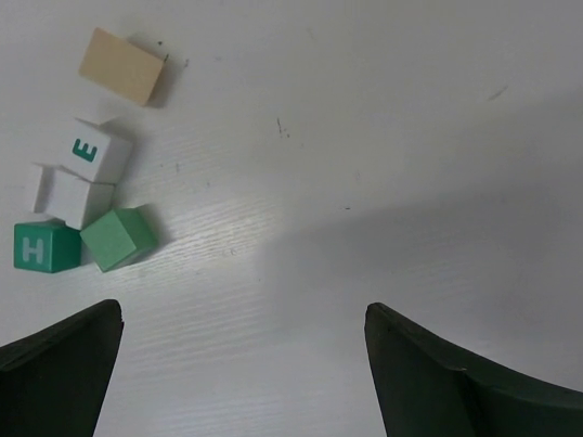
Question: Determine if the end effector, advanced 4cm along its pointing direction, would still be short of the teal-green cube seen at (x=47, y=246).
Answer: Yes.

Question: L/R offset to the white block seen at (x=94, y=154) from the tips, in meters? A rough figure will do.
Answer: I'd say 0.09m left.

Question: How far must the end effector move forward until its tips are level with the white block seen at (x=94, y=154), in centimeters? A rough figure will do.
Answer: Still 13cm.

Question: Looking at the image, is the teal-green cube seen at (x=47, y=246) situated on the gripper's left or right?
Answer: From what I can see, left.

